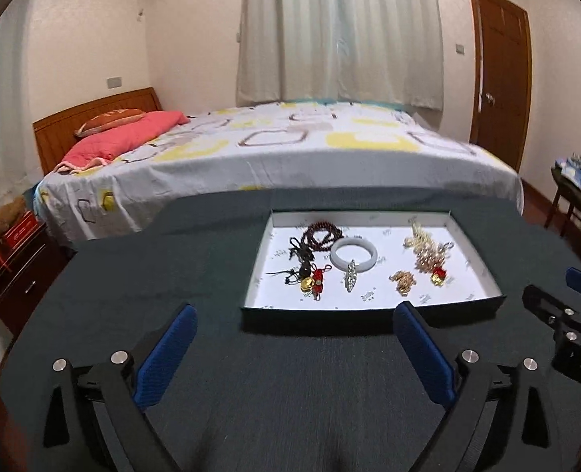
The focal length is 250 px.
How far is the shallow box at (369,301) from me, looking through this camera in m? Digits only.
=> 0.282
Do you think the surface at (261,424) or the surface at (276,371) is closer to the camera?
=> surface at (261,424)
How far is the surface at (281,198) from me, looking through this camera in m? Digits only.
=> 0.552
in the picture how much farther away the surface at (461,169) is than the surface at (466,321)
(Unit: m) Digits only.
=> 0.295
